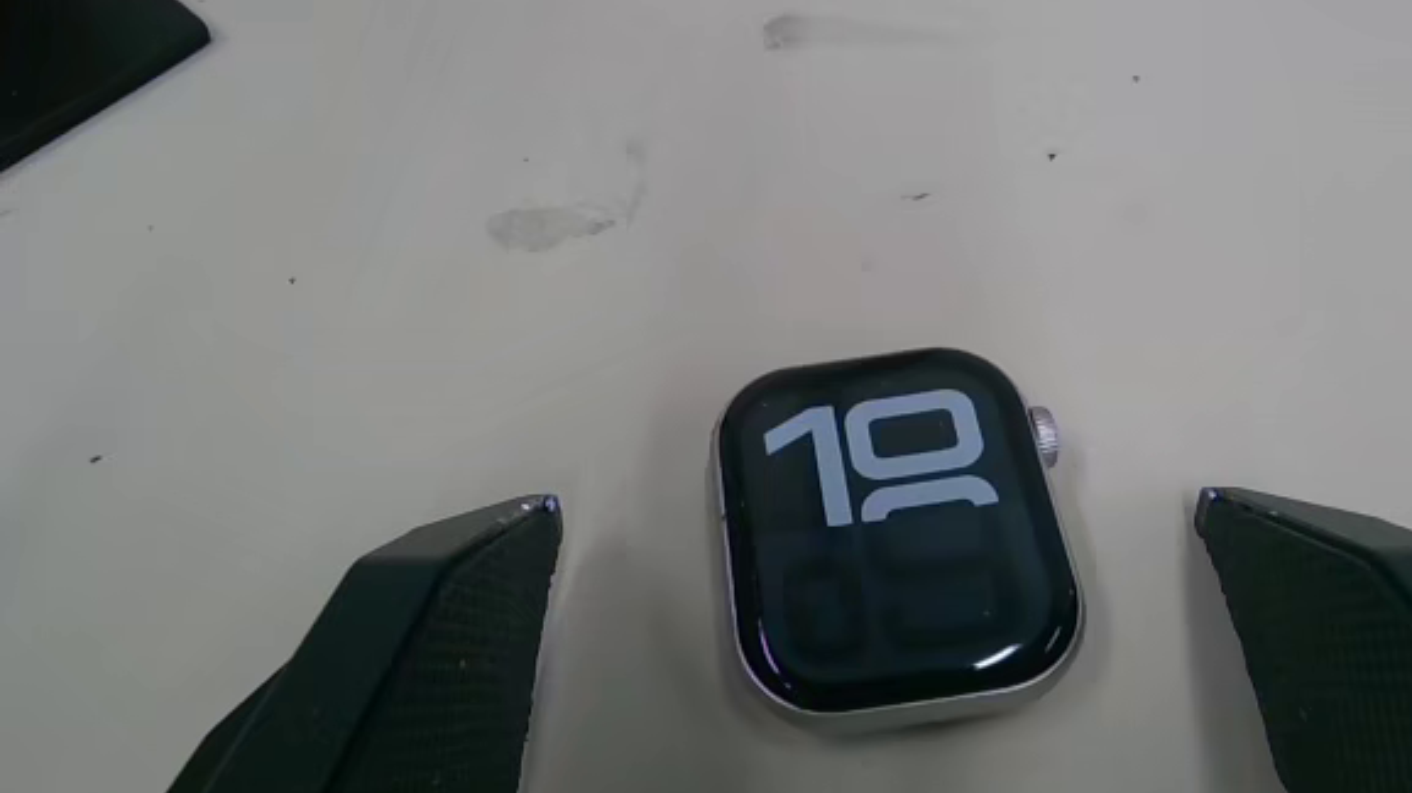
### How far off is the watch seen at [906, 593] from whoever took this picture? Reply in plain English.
The distance between the lens and the watch seen at [906, 593] is 9.7 cm.

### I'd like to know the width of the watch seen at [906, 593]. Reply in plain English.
The real-world width of the watch seen at [906, 593] is close to 3.5 cm.

